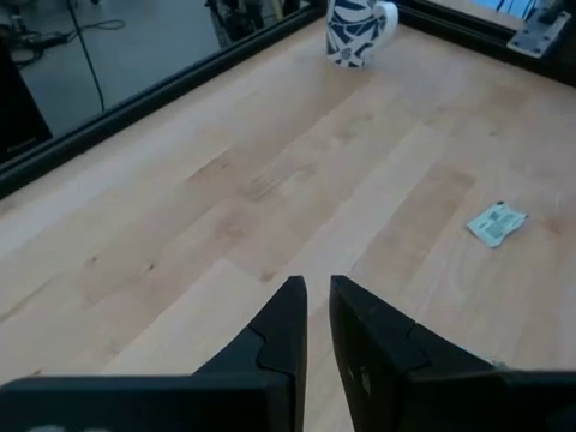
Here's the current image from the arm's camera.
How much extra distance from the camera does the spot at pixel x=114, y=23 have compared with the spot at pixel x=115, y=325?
2138 mm.
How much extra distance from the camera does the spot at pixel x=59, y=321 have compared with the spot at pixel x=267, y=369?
231 mm.
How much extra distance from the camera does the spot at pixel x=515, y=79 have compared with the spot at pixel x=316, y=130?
117 mm.
